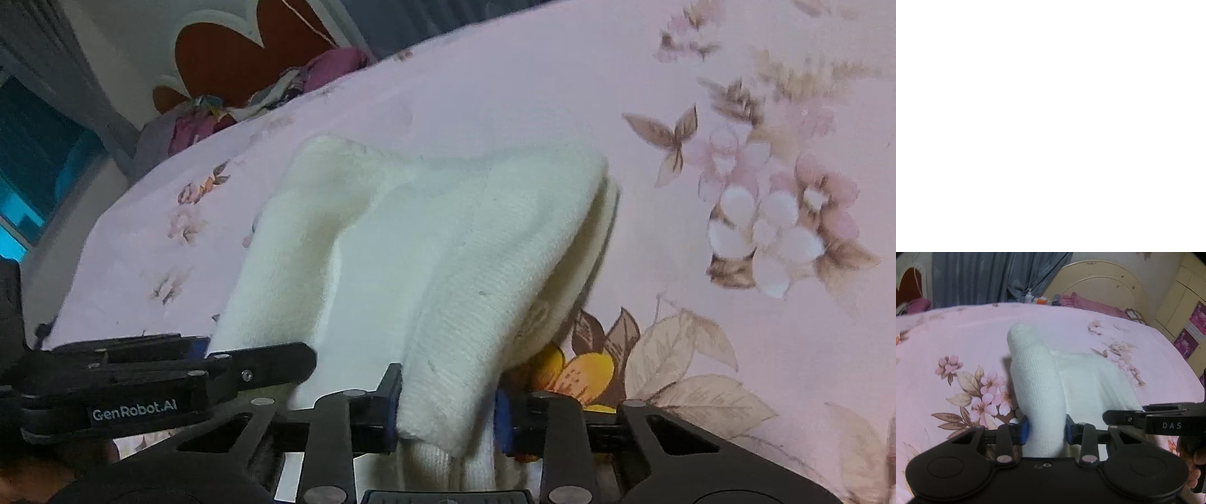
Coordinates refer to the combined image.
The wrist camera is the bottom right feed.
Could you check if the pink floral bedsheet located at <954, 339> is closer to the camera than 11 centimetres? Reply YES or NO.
NO.
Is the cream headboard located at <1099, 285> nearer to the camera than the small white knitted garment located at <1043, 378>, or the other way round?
The small white knitted garment is closer to the camera.
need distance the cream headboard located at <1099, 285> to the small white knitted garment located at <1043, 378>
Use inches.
Roughly 69.4 inches.
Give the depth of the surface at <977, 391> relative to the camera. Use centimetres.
I'd estimate 19.3 centimetres.
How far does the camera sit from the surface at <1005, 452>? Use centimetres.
Estimated at 6.5 centimetres.
